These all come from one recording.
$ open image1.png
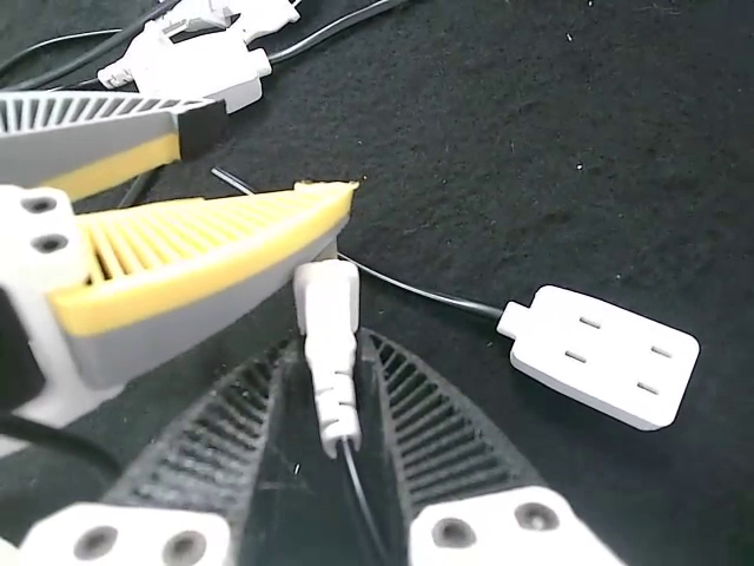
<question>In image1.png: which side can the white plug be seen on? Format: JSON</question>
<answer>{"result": "right"}</answer>
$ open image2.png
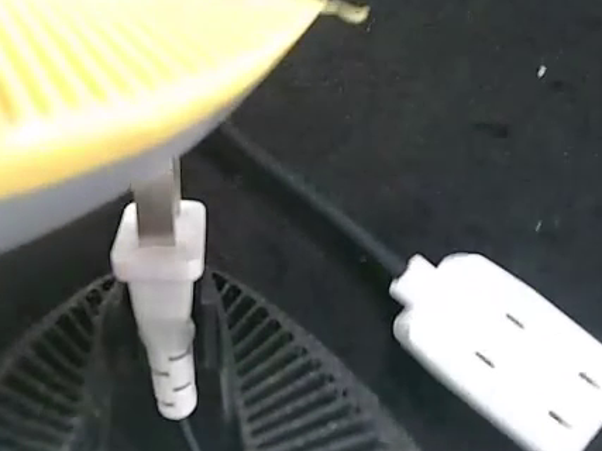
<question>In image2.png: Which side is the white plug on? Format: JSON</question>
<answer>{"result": "right"}</answer>
